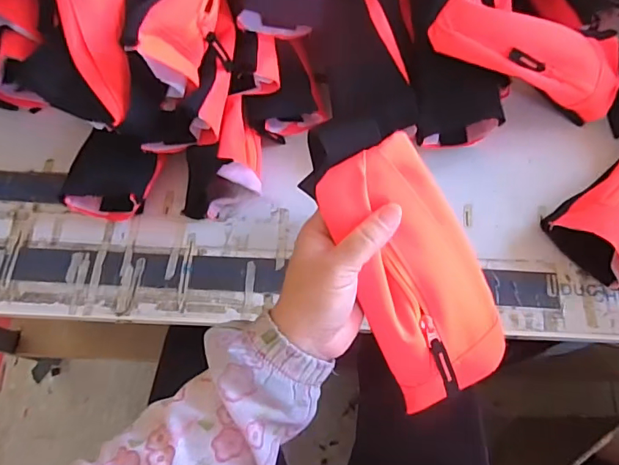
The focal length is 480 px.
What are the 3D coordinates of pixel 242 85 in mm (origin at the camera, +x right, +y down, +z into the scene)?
(-73, -161, 532)

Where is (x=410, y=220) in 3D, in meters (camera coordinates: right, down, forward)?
(0.070, -0.008, 0.330)

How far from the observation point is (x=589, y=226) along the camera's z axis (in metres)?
0.47

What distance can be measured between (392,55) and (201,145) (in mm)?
237

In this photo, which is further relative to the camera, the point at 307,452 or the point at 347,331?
the point at 307,452

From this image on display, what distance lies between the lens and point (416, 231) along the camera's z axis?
0.33 metres

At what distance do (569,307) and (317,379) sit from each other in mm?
305

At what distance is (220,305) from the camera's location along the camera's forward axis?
0.52m

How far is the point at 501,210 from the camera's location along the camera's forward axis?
537mm

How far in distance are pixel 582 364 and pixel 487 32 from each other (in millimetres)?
918

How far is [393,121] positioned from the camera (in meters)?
0.56

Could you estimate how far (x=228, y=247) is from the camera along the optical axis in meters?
0.54

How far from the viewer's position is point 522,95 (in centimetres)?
57.1

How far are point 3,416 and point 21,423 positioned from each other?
1.84 inches

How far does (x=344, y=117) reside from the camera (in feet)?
1.83

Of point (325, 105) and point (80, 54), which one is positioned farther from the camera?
point (325, 105)

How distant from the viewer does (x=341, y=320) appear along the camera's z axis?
324 millimetres

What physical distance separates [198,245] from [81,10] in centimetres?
25.8

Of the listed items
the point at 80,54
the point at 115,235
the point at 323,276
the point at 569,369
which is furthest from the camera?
the point at 569,369

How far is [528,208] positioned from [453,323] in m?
0.24

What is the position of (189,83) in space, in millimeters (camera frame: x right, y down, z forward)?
(-120, -149, 486)

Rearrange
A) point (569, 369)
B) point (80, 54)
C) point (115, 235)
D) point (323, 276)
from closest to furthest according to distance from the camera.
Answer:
point (323, 276)
point (80, 54)
point (115, 235)
point (569, 369)

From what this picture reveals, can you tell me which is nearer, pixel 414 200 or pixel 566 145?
pixel 414 200
